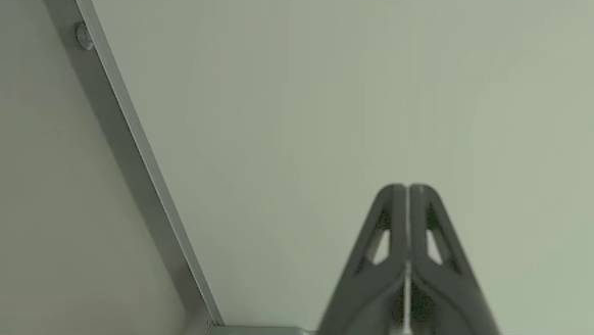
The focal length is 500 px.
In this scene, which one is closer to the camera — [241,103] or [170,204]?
[241,103]

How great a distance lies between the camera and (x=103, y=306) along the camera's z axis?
0.793 m

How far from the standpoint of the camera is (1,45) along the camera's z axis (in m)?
0.638

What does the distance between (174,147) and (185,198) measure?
0.305 feet

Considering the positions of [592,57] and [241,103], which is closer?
[592,57]

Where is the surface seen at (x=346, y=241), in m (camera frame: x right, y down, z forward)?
(0.080, 0.115, 0.777)

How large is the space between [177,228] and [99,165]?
149 mm

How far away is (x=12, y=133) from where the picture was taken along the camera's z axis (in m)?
0.653

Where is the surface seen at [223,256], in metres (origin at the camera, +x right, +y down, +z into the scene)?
(-0.117, 0.148, 0.857)

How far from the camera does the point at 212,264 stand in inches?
34.43

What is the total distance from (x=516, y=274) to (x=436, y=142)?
269 millimetres

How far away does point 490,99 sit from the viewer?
0.585 meters

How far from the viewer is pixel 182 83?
69.0cm

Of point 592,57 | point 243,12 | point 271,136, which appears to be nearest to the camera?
point 592,57

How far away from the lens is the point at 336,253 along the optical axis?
2.610 ft

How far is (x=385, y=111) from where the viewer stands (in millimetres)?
634

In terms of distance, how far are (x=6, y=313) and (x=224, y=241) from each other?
0.303 metres

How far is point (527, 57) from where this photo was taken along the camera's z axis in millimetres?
541

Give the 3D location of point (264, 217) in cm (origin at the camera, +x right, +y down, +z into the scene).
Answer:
(-4.5, 7.6, 78.6)

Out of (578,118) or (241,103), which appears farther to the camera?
(241,103)

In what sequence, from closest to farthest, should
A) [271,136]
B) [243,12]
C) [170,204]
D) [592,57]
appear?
[592,57] < [243,12] < [271,136] < [170,204]

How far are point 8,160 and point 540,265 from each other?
722 mm

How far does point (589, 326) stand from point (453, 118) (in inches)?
17.77
